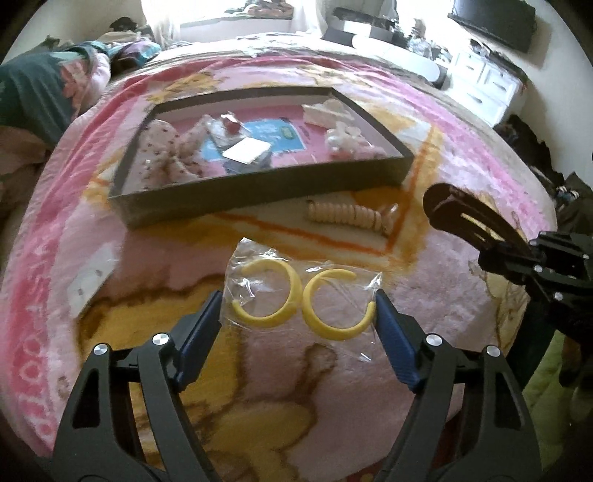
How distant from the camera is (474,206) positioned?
0.356ft

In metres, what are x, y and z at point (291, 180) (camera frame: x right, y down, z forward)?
(-0.004, -0.047, 0.185)

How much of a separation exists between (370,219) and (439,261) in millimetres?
77

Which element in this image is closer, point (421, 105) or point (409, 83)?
point (421, 105)

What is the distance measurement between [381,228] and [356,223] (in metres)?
0.023

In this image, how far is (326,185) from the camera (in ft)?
0.671

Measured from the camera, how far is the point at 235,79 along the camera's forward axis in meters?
0.433

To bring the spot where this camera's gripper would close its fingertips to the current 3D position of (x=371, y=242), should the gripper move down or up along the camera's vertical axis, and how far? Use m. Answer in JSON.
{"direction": "up", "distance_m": 0.030}

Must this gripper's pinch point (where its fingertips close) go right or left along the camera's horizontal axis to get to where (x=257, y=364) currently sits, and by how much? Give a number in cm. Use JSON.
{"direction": "left", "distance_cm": 2.2}

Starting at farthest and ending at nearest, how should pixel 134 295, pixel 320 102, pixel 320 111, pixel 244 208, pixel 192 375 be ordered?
pixel 320 102, pixel 320 111, pixel 244 208, pixel 134 295, pixel 192 375

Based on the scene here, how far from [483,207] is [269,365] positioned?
0.542 feet

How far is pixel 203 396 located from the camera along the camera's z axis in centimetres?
10.1

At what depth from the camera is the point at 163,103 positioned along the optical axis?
0.265m

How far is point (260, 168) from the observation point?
213 millimetres

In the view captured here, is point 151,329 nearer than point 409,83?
Yes

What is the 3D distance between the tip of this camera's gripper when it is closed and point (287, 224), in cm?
7.2

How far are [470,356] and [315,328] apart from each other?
0.071 m

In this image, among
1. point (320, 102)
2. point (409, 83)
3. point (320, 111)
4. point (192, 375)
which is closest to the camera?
point (192, 375)

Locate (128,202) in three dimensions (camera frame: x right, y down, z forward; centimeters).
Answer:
(-13.5, -2.7, 14.6)

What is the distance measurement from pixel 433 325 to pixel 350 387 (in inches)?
3.19

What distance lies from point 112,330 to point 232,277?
0.355 ft

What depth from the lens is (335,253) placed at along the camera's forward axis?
0.566 ft

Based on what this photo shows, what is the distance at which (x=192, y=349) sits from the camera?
72mm

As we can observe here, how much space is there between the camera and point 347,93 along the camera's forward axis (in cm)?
41.9

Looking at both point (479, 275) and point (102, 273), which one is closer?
point (102, 273)

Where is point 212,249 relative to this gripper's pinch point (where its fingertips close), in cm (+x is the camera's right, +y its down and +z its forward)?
(-6.4, -2.5, 3.6)

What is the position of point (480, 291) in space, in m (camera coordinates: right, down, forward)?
(0.178, 0.054, 0.163)
